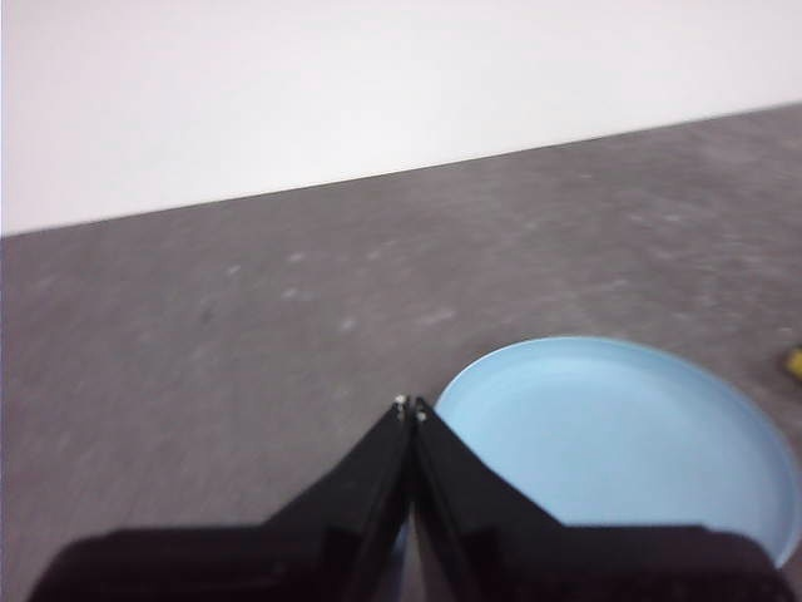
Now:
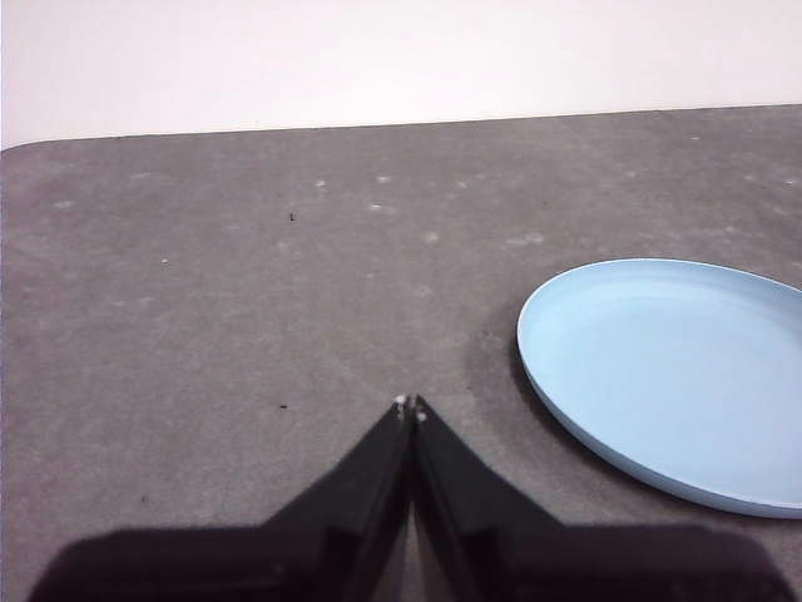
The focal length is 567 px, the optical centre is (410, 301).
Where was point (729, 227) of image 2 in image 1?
[619, 280]
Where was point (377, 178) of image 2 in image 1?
[290, 257]
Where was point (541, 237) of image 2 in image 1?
[451, 312]
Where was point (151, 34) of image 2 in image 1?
[39, 129]
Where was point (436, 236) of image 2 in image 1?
[352, 322]
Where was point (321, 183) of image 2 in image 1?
[234, 270]
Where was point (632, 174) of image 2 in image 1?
[530, 227]
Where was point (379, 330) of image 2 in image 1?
[302, 445]
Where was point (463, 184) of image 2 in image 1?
[374, 255]
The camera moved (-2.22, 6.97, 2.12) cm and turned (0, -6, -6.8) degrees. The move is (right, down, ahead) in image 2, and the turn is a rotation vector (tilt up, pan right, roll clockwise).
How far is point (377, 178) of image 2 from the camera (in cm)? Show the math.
Match in image 1: (290, 257)
Lens distortion: small
With the camera's turn undone = (290, 257) rotated by (0, 6, 6.8) degrees = (357, 248)
Shift in y = 248 − 178 = 70 px
Pixels from centre = 248 − 301 = -53 px
Depth = (focal length × move down − pixels from centre × move ahead) ÷ shift = (567 × 6.97 − (-53) × 2.12) ÷ 70 = (3951.99 − (-112.36)) ÷ 70 = 4064.35 ÷ 70 = 58.1 cm
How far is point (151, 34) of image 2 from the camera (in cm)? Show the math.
Match in image 1: (39, 129)
Lens distortion: small
With the camera's turn undone = (39, 129) rotated by (0, 6, 6.8) degrees = (140, 102)
Shift in y = 102 − 34 = 68 px
Pixels from centre = 102 − 301 = -199 px
Depth = (focal length × move down − pixels from centre × move ahead) ÷ shift = (567 × 6.97 − (-199) × 2.12) ÷ 68 = (3951.99 − (-421.88)) ÷ 68 = 4373.87 ÷ 68 = 64.3 cm
